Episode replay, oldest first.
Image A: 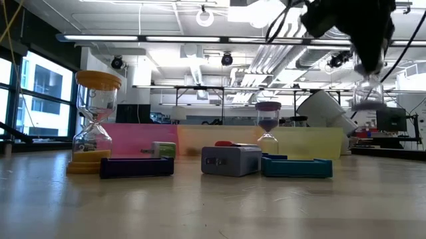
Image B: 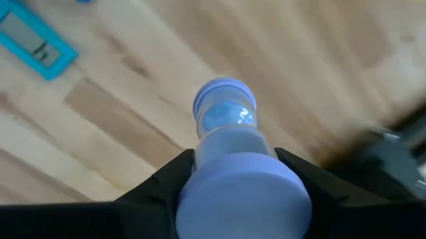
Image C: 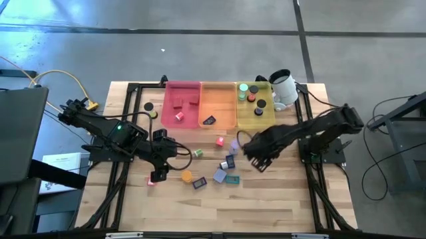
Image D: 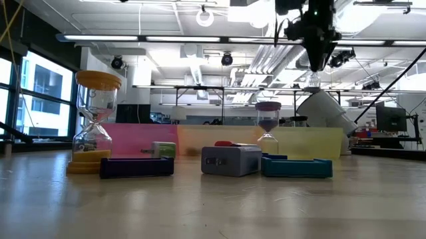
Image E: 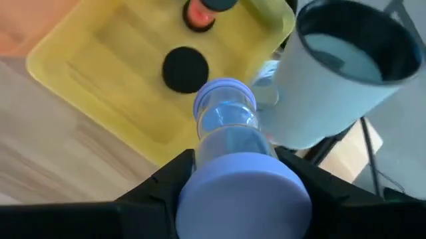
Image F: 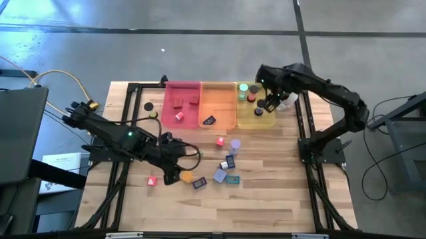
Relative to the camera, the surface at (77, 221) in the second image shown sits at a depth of 4 cm.
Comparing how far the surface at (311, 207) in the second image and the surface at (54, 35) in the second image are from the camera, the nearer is the surface at (311, 207) in the second image.
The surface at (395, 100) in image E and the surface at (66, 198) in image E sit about 190 cm from each other.
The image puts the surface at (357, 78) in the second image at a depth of 26 cm.
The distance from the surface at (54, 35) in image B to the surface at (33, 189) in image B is 19 cm.
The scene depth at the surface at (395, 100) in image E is 149 cm.
